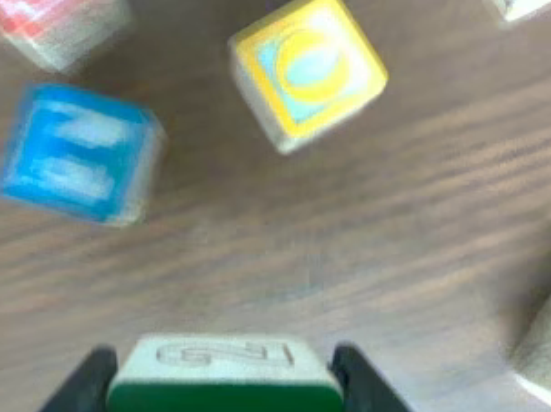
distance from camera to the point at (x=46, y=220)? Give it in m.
0.176 m
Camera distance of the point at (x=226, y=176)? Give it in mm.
182 mm
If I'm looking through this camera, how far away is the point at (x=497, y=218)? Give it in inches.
7.4 in
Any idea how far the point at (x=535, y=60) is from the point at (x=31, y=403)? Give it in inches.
7.4 in
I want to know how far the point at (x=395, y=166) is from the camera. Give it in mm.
186 mm
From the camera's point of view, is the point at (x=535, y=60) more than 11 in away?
No
